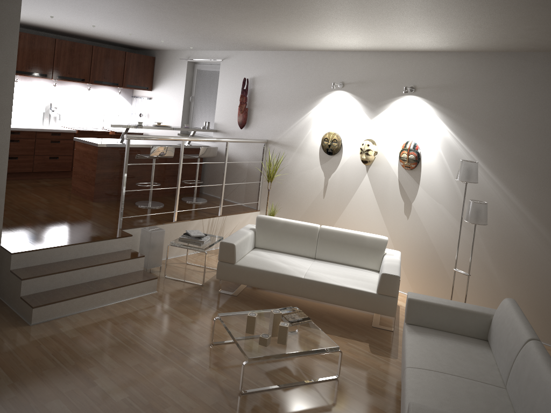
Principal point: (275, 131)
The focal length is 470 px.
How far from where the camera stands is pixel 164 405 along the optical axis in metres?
3.00

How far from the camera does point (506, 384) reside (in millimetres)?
2911

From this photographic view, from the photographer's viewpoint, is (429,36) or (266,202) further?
(266,202)

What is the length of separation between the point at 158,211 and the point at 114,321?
7.32 feet

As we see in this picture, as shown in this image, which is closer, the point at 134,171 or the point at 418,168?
the point at 418,168

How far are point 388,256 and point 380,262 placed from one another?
0.40 ft

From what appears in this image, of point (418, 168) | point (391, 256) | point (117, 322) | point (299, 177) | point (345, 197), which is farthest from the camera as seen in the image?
point (299, 177)

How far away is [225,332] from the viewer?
4055 mm

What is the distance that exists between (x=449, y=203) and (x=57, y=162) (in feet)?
19.5

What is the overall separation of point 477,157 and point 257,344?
3.03 metres

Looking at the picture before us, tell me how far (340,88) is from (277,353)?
3.61m

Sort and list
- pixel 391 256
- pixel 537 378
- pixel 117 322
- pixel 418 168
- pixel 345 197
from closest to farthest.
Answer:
pixel 537 378 → pixel 117 322 → pixel 391 256 → pixel 418 168 → pixel 345 197

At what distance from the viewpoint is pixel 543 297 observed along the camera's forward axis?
4.54 metres

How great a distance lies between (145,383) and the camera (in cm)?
320

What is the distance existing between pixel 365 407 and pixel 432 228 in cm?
248

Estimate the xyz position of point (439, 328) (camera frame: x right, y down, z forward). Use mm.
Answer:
(1274, 1534, 3664)

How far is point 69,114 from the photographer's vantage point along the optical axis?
326 inches

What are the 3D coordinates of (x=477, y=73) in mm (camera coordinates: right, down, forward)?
(2144, -615, 5014)

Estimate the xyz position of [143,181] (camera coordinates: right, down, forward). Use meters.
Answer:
(-1.92, 0.73, 6.86)

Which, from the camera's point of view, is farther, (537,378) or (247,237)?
(247,237)

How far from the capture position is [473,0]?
307 cm

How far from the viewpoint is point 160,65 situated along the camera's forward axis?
28.4 ft

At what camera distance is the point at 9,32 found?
4.12m
